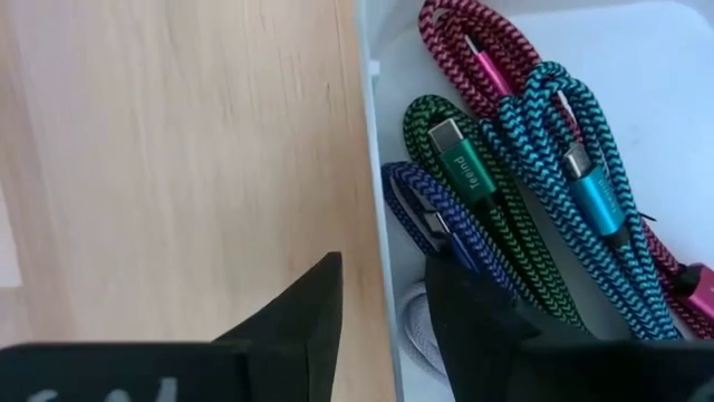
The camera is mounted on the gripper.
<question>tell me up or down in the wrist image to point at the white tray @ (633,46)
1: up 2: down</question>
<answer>1</answer>
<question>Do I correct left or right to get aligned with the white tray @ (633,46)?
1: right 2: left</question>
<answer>1</answer>
